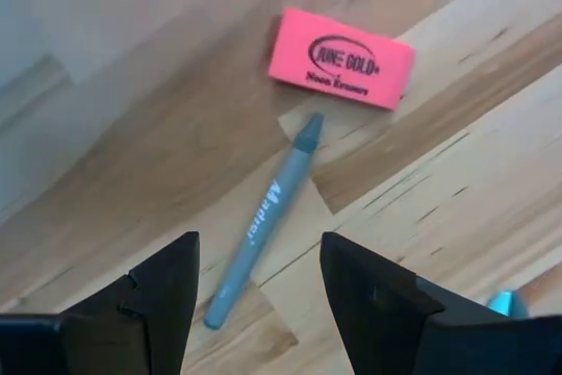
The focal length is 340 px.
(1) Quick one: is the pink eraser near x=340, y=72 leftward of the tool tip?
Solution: no
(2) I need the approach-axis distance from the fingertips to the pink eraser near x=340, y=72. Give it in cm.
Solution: 1.8 centimetres
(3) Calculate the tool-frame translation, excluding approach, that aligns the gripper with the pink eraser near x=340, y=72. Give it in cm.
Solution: 2.4 centimetres to the right and 5.4 centimetres up
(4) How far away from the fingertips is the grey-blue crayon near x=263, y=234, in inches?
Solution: 0.6 inches
